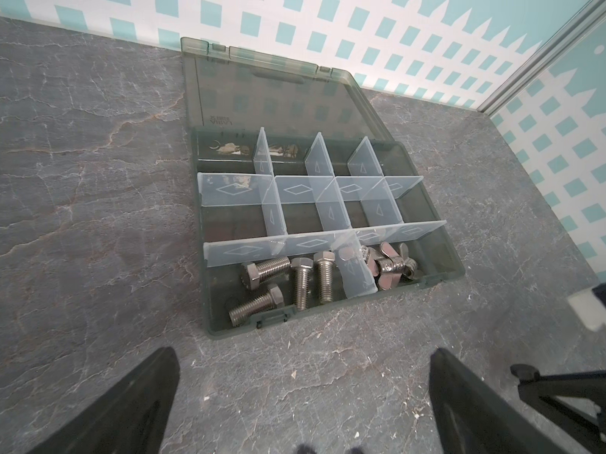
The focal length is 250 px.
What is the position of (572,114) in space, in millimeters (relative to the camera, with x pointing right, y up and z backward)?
(596, 233, -560)

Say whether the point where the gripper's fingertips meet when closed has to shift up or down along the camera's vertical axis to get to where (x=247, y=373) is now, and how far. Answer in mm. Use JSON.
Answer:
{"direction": "down", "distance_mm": 74}

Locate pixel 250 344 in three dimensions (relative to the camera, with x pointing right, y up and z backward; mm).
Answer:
(-50, -102, -239)

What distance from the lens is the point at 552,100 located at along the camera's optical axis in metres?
0.590

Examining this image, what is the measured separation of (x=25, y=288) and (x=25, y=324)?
0.027 m

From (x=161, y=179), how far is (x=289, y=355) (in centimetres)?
22.1

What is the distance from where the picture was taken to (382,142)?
368 millimetres

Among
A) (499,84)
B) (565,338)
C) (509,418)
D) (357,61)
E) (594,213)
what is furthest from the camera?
(499,84)

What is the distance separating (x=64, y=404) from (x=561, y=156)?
35.39 inches

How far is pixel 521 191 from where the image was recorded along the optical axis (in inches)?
21.71

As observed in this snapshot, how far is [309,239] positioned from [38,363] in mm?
226

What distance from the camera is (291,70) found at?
1.446ft

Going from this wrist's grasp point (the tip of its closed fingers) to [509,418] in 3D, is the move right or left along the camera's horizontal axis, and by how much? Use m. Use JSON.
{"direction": "right", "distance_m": 0.055}

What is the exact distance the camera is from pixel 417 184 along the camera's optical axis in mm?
360

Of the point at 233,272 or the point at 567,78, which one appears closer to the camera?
the point at 233,272

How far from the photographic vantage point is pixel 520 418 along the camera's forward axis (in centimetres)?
6.6

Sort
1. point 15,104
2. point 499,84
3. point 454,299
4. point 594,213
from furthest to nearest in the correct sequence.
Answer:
1. point 499,84
2. point 594,213
3. point 454,299
4. point 15,104

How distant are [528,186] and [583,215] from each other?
12.1 cm

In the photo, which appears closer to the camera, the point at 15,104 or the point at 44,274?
the point at 44,274

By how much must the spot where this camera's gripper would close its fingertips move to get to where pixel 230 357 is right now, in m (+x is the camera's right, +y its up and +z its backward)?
(-0.063, -0.061, -0.134)

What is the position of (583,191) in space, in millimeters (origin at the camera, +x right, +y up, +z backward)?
(606, 73, -552)

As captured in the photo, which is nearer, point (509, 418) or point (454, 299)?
point (509, 418)

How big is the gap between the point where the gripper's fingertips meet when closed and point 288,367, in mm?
166

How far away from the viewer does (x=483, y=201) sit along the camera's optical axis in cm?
48.1

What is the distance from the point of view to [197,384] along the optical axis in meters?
0.212

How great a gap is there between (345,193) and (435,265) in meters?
0.151

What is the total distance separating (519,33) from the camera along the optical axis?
1.763 ft
